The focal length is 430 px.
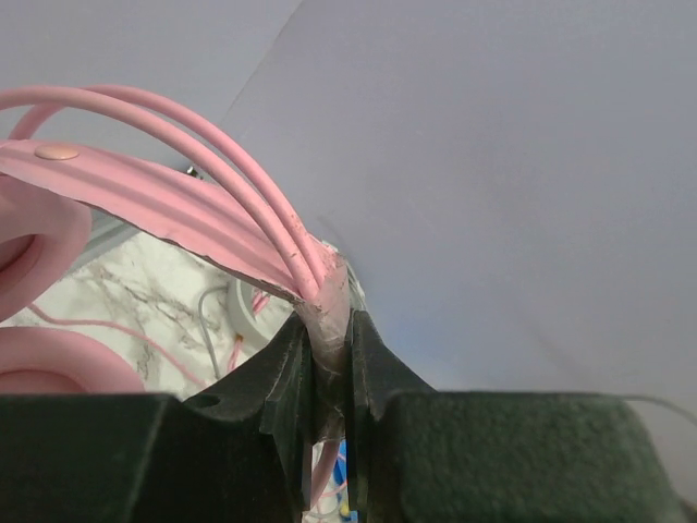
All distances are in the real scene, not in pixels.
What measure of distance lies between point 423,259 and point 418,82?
248 mm

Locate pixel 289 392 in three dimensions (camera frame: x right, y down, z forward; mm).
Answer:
(-12, 24, 81)

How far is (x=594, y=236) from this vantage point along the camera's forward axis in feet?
1.741

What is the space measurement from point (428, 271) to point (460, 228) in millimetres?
88

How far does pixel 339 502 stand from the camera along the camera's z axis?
0.552m

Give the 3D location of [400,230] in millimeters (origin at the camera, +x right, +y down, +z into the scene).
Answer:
(71, -53, 629)

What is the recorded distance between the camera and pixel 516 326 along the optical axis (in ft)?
2.086

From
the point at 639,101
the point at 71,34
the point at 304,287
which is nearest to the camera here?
the point at 304,287

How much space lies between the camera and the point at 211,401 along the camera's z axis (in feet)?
0.233

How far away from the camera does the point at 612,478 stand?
30mm

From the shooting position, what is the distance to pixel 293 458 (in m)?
0.085

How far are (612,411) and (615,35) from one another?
0.525m

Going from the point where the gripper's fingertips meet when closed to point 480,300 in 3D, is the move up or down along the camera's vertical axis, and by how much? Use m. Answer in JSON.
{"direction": "down", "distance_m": 0.031}

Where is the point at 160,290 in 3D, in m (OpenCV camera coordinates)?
(-0.243, 0.030, 0.540)

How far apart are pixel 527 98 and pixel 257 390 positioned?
1.665ft

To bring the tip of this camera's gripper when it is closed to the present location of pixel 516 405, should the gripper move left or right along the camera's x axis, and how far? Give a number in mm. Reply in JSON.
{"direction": "right", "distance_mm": 20}

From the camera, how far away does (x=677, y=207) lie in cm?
47.7

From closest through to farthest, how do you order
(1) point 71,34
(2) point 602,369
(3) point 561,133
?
(1) point 71,34
(3) point 561,133
(2) point 602,369

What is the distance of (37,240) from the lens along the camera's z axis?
0.136m

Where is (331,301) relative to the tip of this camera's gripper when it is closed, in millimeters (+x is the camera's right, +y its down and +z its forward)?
(1, -10, -35)

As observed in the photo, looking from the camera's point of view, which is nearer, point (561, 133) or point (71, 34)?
point (71, 34)

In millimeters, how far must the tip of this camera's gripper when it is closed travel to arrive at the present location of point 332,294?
36

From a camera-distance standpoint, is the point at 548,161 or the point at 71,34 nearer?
the point at 71,34

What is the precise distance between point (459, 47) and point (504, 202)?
0.195 meters

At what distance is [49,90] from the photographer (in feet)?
0.357

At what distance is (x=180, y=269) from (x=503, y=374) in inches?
20.48

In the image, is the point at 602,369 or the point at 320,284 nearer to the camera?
the point at 320,284
